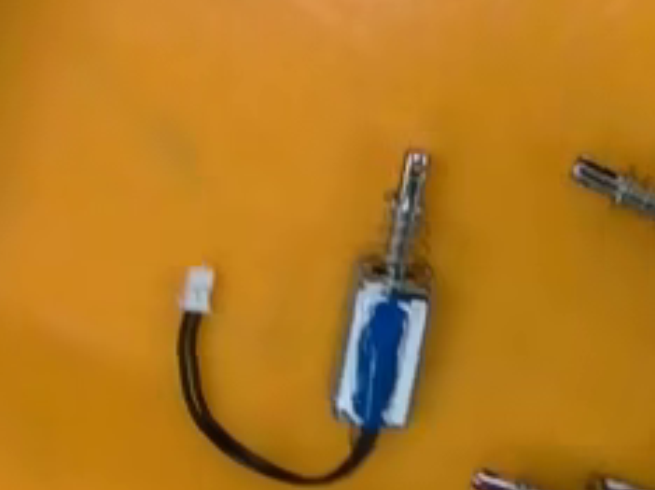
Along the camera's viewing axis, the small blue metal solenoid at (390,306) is 20.3 centimeters out.
